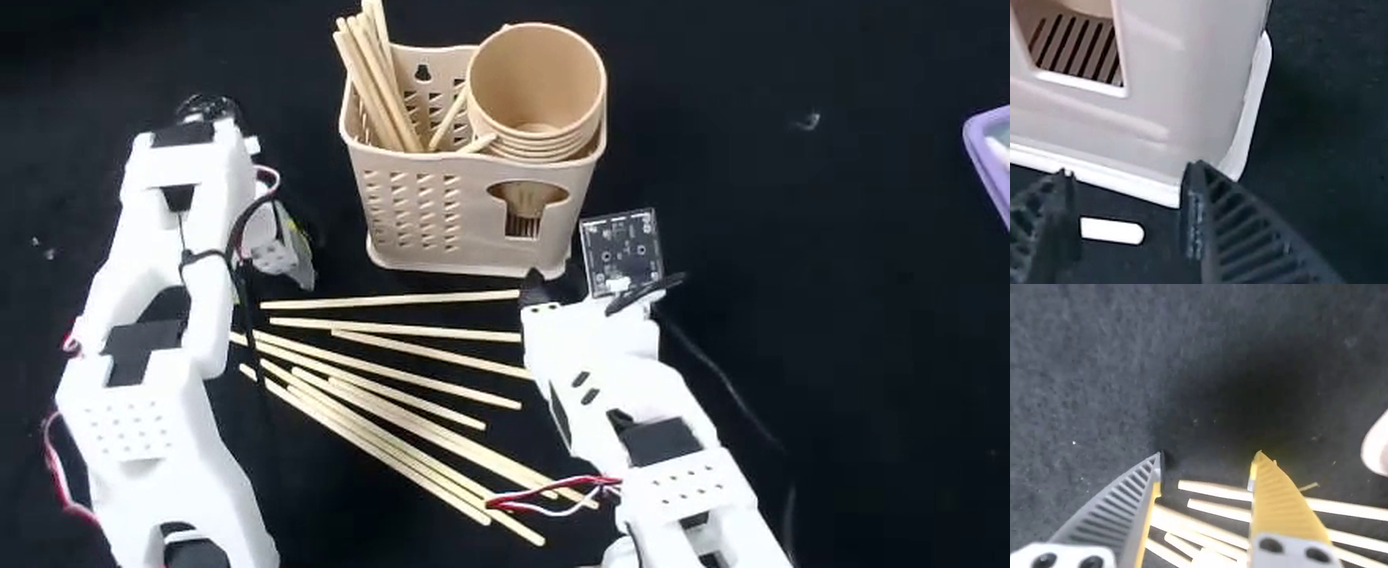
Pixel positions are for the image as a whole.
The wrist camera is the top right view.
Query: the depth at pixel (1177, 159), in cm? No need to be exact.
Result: 17
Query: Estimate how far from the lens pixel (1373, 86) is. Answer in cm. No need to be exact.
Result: 21
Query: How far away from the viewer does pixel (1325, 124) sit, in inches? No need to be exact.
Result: 8
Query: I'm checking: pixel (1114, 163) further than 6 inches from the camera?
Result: yes
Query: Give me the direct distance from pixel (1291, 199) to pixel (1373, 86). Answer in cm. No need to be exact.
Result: 5
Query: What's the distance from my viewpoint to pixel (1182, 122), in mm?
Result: 155
